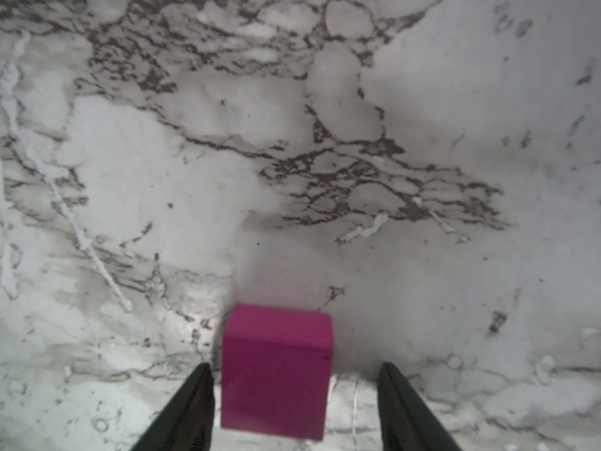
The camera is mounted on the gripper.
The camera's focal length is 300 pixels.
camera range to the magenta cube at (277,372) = 0.085 meters
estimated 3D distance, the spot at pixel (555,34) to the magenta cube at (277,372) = 0.108 meters
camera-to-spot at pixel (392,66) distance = 0.077 meters
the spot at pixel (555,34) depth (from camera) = 0.073 meters
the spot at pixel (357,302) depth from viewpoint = 0.094 meters
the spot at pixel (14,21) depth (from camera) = 0.079 meters
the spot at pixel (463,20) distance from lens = 0.073 meters
